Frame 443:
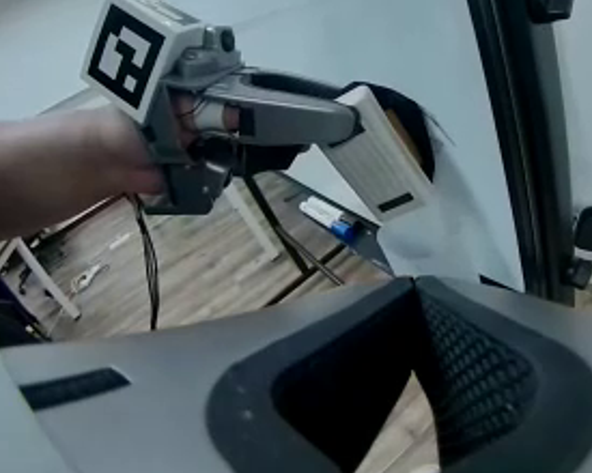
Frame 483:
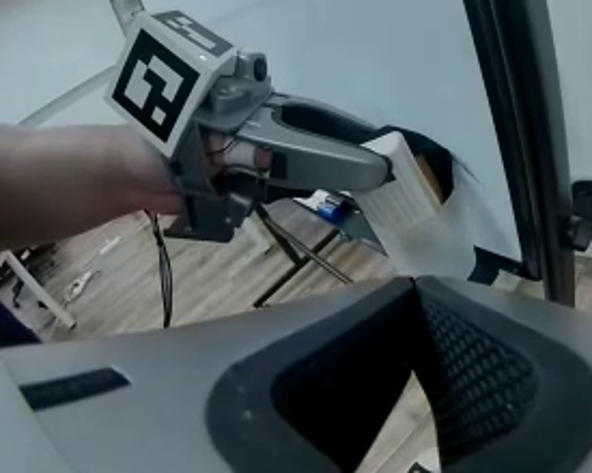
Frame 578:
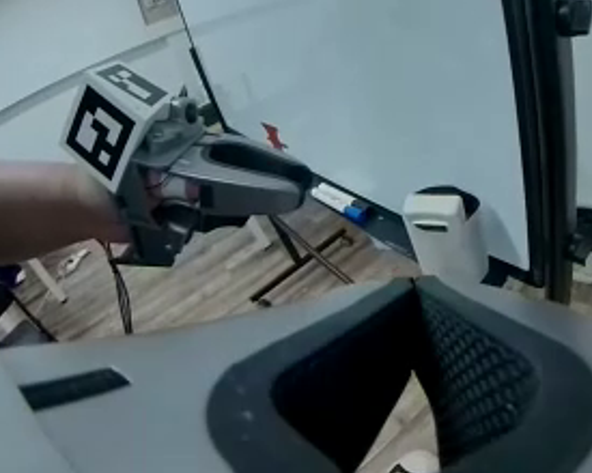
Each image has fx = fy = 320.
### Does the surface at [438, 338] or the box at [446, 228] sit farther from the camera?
the box at [446, 228]

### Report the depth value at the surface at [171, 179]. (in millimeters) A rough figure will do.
254 millimetres

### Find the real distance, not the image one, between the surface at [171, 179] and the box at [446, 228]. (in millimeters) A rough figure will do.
231 millimetres

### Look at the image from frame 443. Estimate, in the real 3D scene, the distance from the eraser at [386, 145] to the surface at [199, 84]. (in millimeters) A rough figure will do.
133 millimetres

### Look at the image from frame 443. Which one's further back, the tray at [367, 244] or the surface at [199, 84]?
the tray at [367, 244]

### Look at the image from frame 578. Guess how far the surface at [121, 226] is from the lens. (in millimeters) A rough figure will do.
297 millimetres

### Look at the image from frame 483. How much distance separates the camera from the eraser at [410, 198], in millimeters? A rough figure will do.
228 millimetres

